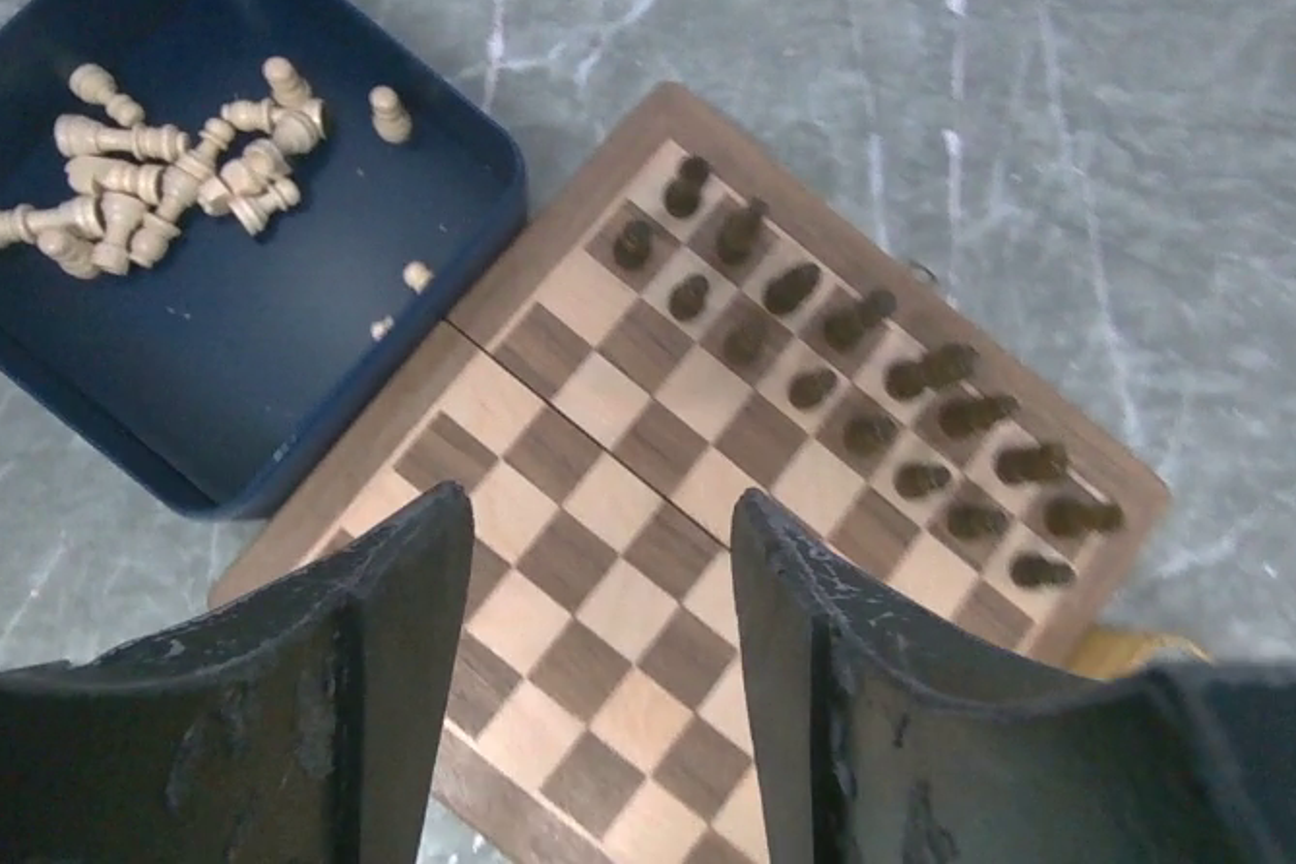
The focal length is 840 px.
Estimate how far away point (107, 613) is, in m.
0.334
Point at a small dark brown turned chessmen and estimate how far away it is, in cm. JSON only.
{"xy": [1025, 465], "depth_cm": 33.5}
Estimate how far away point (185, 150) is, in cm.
35.1
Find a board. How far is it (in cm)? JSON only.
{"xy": [582, 403], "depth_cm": 33.9}
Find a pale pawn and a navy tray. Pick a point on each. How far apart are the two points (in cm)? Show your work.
Pale pawn: at (90, 80), depth ≈ 34.4 cm
Navy tray: at (204, 361), depth ≈ 34.8 cm
Offset in the image plane ≈ 12.5 cm
Depth offset = 34.8 − 34.4 = 0.4 cm
Distance = √(offset in the image plane² + depth offset²) = √(12.5² + 0.4²) = 12.5 cm
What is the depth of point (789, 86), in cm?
39.6
